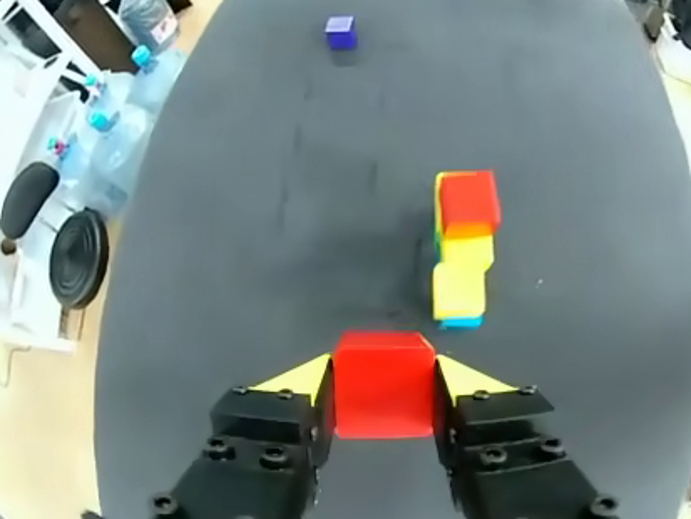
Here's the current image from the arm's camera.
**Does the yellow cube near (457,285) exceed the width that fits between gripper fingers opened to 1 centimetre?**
yes

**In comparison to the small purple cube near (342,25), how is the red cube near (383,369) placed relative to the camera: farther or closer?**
closer

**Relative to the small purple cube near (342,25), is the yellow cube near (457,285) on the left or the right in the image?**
right

